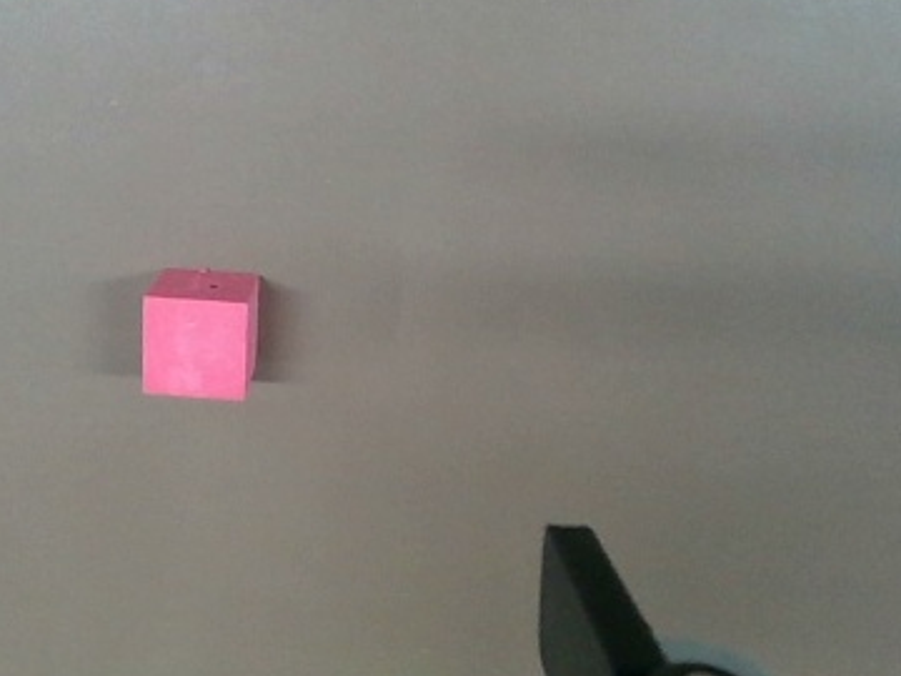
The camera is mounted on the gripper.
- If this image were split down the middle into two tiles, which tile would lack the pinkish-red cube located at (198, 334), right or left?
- right
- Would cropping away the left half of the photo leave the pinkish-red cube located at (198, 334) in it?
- no
